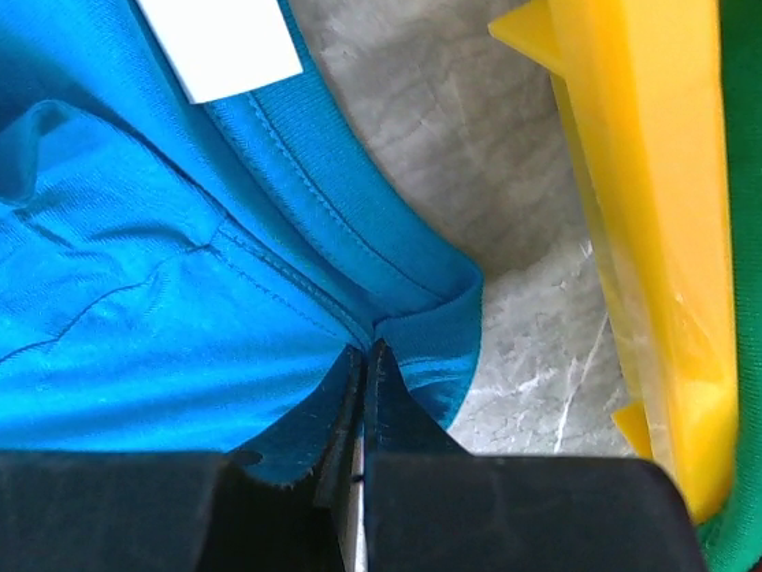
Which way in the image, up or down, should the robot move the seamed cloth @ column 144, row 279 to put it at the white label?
up
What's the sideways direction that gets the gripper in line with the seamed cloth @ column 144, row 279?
left
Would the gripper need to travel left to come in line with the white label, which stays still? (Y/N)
Y
